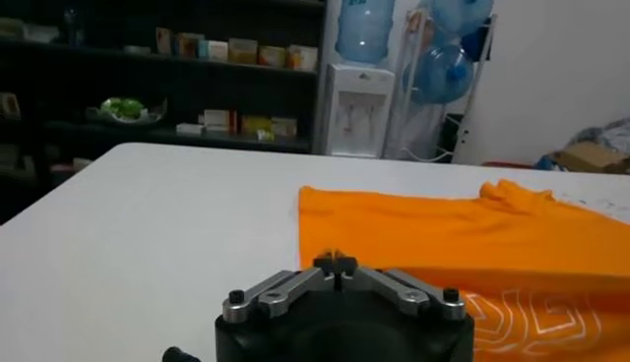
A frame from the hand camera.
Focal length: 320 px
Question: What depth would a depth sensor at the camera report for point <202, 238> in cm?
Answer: around 38 centimeters

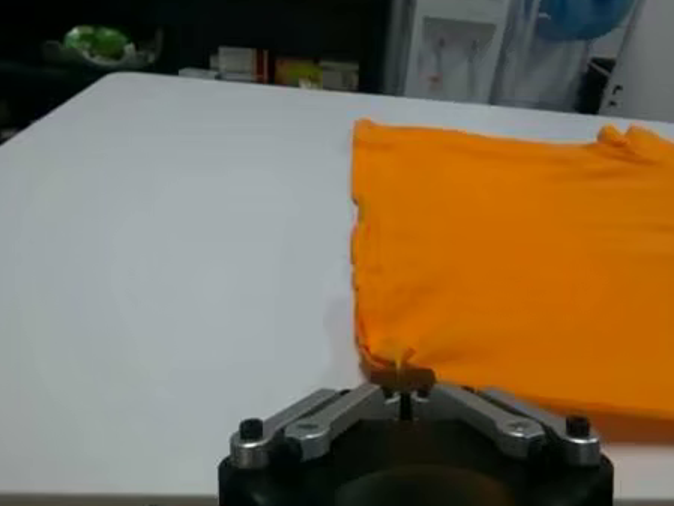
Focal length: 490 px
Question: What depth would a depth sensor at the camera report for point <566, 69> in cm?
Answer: around 196 centimeters

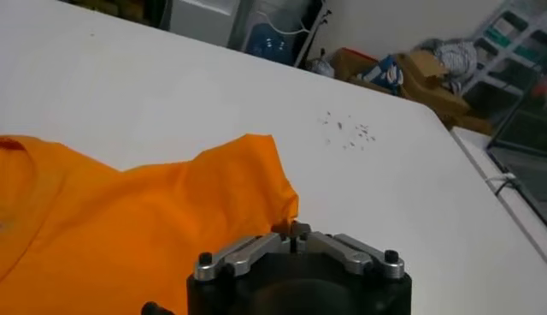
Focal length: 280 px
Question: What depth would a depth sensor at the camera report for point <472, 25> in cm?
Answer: around 205 centimeters

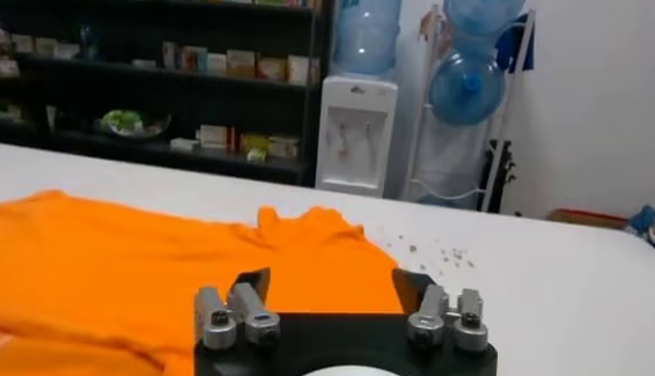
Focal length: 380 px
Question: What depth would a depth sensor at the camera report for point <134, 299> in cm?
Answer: around 35 centimeters

